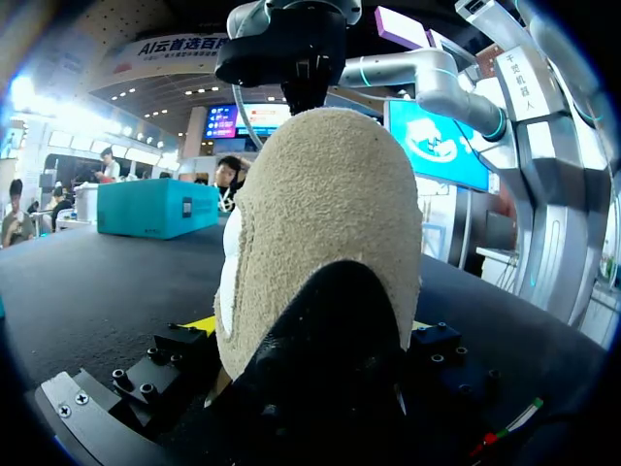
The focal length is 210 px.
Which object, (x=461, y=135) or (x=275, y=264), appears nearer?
(x=275, y=264)

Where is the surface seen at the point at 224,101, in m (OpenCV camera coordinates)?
(-3.041, -4.924, 5.777)

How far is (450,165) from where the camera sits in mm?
1339

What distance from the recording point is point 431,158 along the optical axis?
1362mm

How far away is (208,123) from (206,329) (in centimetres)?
785.5

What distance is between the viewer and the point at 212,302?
17.2 centimetres

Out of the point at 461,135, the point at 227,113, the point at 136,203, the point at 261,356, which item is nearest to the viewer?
the point at 261,356

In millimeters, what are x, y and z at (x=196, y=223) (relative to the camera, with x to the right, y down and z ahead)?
(-332, -41, 543)

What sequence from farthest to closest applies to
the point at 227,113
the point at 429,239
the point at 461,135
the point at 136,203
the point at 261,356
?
the point at 227,113 > the point at 429,239 > the point at 461,135 > the point at 136,203 > the point at 261,356

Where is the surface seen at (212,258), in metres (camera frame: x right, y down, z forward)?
(-0.154, 0.034, 0.305)

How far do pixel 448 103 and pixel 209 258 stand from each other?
0.599 metres

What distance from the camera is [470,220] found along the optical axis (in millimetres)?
1496

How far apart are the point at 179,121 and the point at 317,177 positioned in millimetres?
8013

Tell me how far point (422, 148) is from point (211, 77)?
6775mm

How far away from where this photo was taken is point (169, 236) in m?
0.396

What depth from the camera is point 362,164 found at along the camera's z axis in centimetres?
5.1

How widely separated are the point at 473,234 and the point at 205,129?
303.77 inches

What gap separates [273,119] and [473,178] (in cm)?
634.6

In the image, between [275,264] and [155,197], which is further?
[155,197]

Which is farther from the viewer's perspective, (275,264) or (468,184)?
(468,184)

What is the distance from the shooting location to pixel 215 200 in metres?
0.694

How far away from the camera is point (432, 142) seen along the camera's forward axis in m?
1.341

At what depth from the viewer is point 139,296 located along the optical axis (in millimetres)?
147
